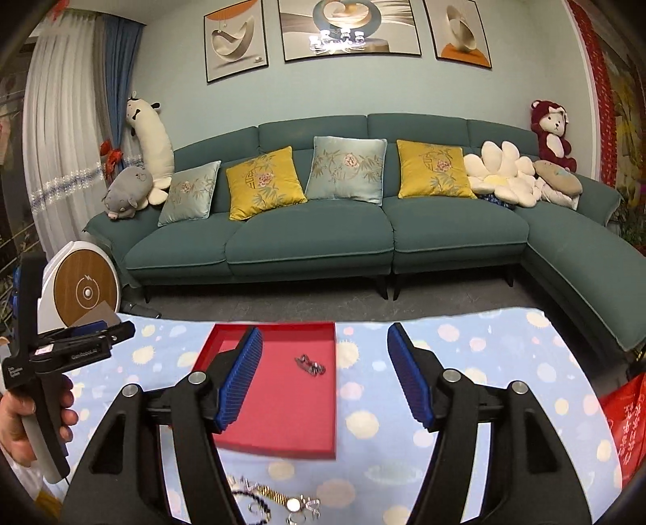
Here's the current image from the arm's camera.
Input: How much depth separates the tray at (x=282, y=412) from pixel (x=420, y=117)? Answer in a sentence.
Output: I'd say 38 inches.
Input: How far away from the viewer does pixel (x=231, y=464) sit? Tell me briefly.
Output: Around 10 inches.
Input: Report the depth value at pixel (x=180, y=362). Answer in a sentence.
Output: It's 16 inches away.
